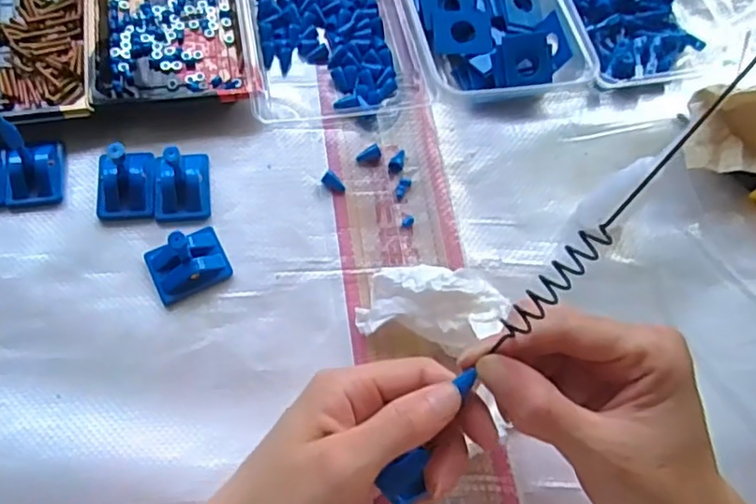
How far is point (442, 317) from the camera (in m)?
0.327
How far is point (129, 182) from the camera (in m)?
0.353
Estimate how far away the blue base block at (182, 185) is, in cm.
37.4
